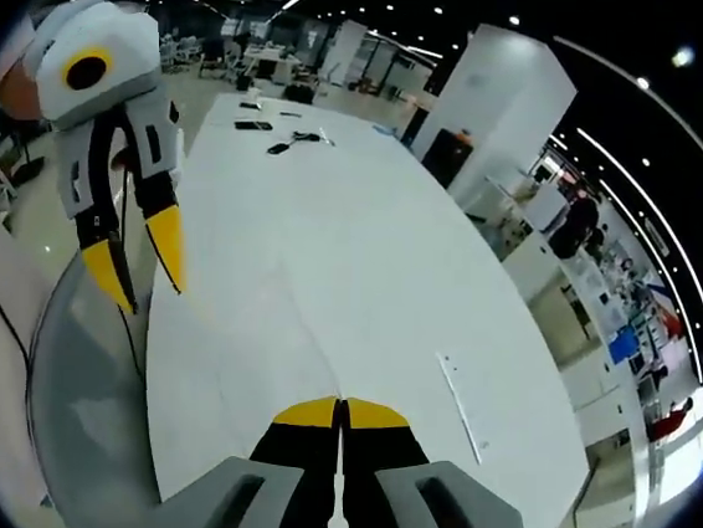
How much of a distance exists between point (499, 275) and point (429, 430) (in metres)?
0.738

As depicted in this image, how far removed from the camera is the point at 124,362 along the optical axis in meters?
0.264

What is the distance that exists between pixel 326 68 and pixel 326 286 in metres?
6.357

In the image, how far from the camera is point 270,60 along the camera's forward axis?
381.1cm

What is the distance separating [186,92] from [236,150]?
4388 millimetres

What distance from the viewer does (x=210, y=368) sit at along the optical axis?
34.3 centimetres

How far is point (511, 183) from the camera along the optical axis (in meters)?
2.396

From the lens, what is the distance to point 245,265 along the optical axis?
1.640 ft

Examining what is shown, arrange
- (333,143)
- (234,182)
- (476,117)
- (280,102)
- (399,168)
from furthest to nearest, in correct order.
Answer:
(476,117) → (280,102) → (399,168) → (333,143) → (234,182)

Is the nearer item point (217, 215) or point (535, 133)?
point (217, 215)

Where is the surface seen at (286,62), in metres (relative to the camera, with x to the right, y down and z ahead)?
(-1.212, -3.956, 3.899)

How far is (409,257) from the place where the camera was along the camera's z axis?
2.435ft

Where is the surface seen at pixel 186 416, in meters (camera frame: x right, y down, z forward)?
(-0.236, 0.221, 0.277)

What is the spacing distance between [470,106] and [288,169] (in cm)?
270.3

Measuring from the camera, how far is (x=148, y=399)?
10.28 inches

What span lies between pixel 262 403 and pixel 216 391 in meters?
0.073

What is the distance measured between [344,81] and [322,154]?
6.050 m

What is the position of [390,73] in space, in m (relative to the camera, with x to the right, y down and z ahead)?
(1.052, -4.834, 5.343)

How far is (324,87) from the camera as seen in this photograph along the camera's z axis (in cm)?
517.6

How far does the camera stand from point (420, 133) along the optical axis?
3.040m

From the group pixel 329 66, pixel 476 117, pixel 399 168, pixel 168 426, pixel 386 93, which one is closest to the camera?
pixel 168 426

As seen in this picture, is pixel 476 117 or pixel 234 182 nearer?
pixel 234 182

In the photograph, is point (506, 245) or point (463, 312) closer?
point (463, 312)
